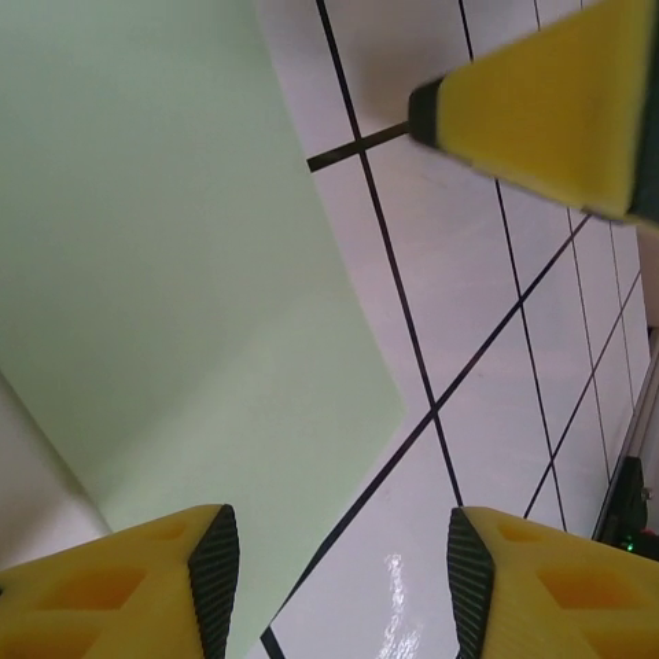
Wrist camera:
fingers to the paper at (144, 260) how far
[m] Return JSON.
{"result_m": 0.068}

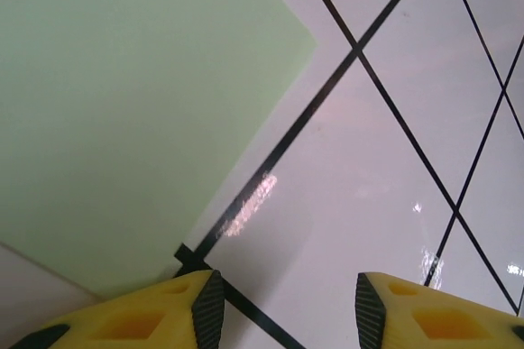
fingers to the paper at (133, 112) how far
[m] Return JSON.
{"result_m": 0.060}

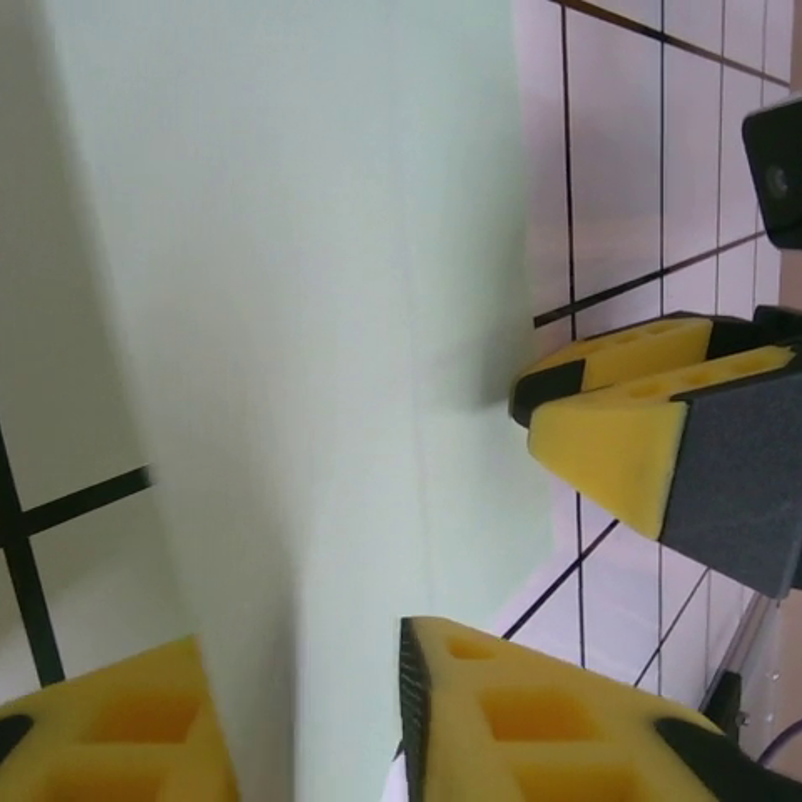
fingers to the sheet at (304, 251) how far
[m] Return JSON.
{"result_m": 0.079}

